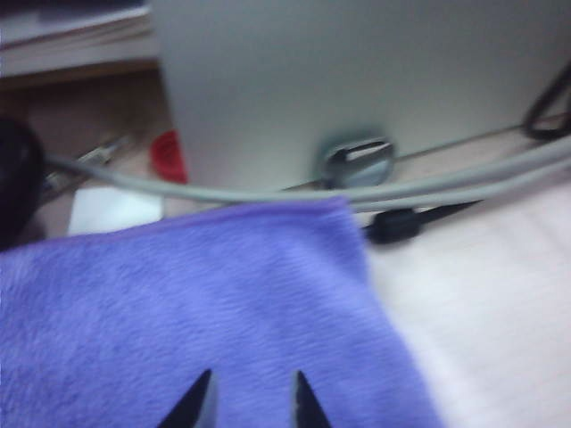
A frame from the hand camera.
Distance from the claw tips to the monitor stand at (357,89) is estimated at thirteen centimetres.
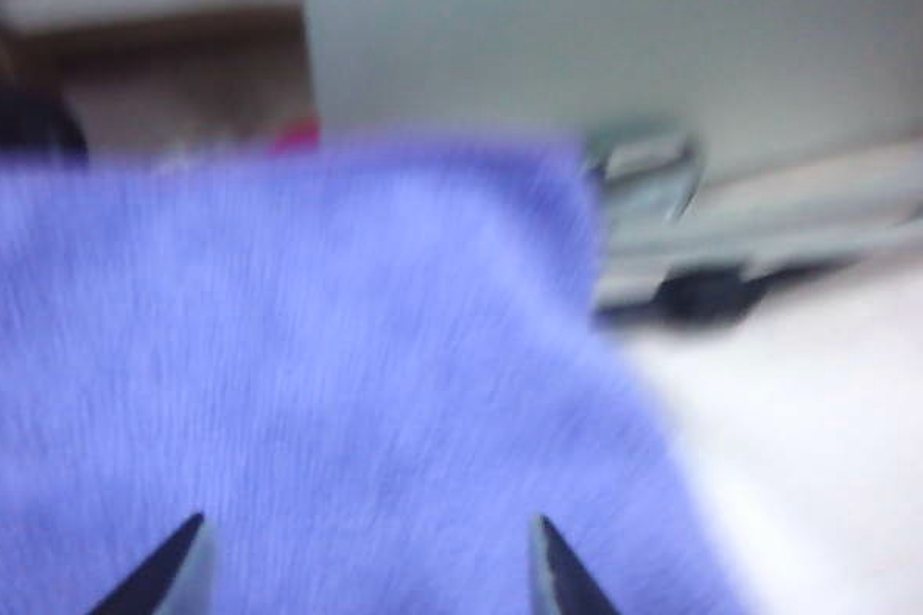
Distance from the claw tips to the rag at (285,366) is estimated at four centimetres.
